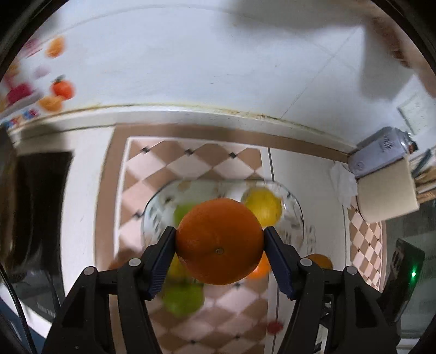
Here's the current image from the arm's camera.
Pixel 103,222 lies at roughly 23cm from the camera.
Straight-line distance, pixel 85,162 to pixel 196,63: 27cm.
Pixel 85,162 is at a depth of 25cm.
